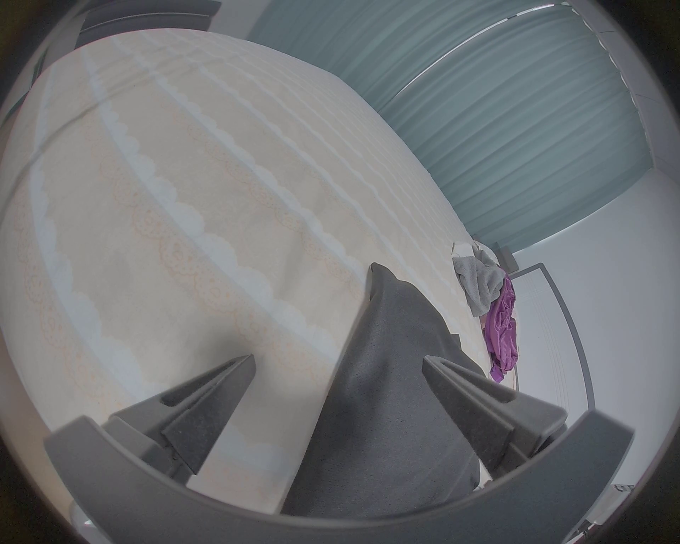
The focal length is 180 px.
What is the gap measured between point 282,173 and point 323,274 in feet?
0.342

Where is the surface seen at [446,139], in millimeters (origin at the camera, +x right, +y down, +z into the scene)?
(799, -995, 1063)

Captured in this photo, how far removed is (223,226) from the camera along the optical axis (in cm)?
10.3

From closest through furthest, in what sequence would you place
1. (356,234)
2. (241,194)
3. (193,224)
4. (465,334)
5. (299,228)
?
1. (193,224)
2. (241,194)
3. (299,228)
4. (356,234)
5. (465,334)

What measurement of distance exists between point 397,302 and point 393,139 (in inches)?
33.99

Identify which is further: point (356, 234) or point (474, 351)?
point (474, 351)

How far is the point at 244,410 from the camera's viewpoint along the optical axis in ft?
0.238

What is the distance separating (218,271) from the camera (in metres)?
0.092

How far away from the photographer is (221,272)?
0.306 ft

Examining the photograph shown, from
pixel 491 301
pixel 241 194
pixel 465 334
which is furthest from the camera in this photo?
pixel 491 301

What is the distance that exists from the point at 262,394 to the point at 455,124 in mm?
1689

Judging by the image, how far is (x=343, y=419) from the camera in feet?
0.295

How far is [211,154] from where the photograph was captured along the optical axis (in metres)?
0.111

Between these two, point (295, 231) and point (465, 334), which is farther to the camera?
point (465, 334)

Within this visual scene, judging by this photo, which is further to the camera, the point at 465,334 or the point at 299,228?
the point at 465,334

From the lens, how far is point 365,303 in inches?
6.30

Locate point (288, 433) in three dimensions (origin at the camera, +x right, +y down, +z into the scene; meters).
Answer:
(-0.028, 0.089, 0.079)

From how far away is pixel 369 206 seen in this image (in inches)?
9.36

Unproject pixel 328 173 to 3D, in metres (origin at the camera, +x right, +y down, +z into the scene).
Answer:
(-0.013, -0.120, 0.206)

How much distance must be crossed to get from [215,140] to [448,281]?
418mm

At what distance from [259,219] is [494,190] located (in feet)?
5.733

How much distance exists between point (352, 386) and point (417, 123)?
5.369 feet

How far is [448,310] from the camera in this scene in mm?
288
